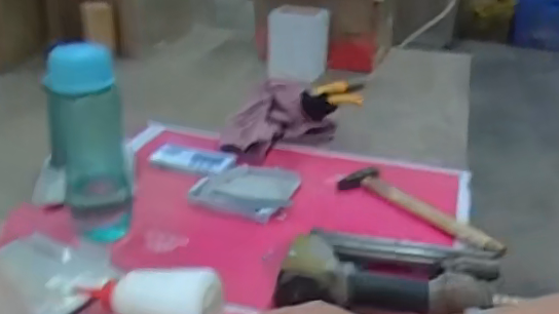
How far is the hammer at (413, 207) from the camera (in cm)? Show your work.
Opposite edges: (341, 179), (506, 250)
Actual span parallel to the image plane ≈ 23.6 cm
Span in pixels = sqrt((506 - 341)^2 + (250 - 179)^2) = 180 px
Focal length ≈ 580 px
Distance = focal length * actual span / span in pixels = 580 * 23.6 / 180 = 76.0 cm
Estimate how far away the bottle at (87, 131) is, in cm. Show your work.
Opposite edges: (74, 41), (101, 242)
Actual span parallel to the image plane ≈ 24.1 cm
Span in pixels = sqrt((101 - 74)^2 + (242 - 41)^2) = 203 px
Distance = focal length * actual span / span in pixels = 580 * 24.1 / 203 = 68.9 cm
